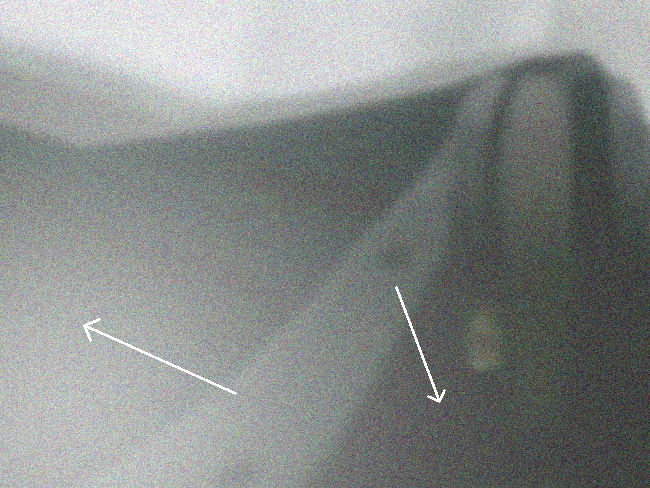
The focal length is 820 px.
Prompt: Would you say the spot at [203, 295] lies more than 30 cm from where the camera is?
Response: No

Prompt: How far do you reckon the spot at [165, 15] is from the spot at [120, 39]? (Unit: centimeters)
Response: 1.0 cm

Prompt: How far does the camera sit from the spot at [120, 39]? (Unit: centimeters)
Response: 16.8 cm

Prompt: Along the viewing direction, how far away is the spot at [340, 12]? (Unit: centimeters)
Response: 14.9 cm

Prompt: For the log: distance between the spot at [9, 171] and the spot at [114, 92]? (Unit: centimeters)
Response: 2.2 cm

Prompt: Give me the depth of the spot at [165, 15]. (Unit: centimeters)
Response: 16.3 cm

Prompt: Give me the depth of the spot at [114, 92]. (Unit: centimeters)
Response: 16.9 cm

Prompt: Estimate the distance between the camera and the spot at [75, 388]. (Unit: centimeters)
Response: 16.5 cm

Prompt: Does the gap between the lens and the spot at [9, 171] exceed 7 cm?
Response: Yes

